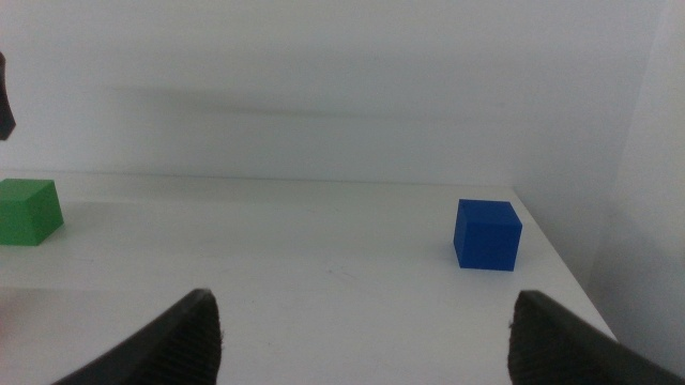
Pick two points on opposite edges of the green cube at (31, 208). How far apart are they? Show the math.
Physical size ≈ 7.0 cm
Edges: (31, 180), (31, 245)
Size in the image = 245 - 180 = 65 px
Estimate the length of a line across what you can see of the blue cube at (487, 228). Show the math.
Physical size ≈ 7.2 cm
Edges: (485, 269), (490, 201)
Size in the image = sqrt((490 - 485)^2 + (269 - 201)^2) = 68 px
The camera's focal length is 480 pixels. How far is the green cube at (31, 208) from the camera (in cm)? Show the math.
Distance from the camera = focal length * physical size / size in the image = 480 * 7.0 / 65 = 51.7 cm
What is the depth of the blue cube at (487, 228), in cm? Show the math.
Distance from the camera = focal length * physical size / size in the image = 480 * 7.2 / 68 = 50.8 cm
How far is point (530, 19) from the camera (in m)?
0.60
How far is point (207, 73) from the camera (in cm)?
63.3
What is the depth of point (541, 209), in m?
0.71
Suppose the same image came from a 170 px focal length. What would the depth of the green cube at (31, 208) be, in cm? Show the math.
Distance from the camera = focal length * physical size / size in the image = 170 * 7.0 / 65 = 18.3 cm
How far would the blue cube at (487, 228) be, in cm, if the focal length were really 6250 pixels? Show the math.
Distance from the camera = focal length * physical size / size in the image = 6250 * 7.2 / 68 = 661.8 cm
